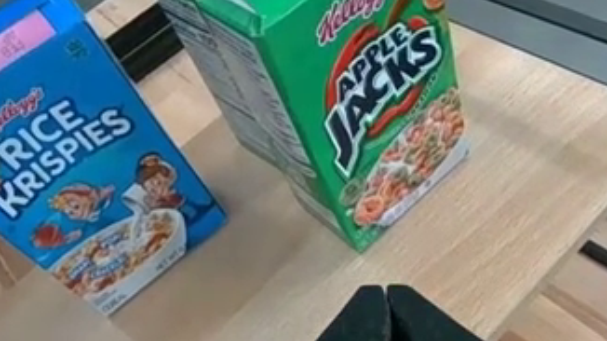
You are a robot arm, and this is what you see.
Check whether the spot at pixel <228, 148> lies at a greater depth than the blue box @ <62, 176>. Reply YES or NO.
YES
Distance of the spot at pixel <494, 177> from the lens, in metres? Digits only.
0.268
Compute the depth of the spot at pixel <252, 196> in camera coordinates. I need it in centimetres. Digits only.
30.2
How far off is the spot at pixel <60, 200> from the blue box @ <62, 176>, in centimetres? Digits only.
1.1
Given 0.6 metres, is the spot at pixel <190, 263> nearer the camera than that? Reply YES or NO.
YES
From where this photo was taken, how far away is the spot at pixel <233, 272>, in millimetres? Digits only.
276
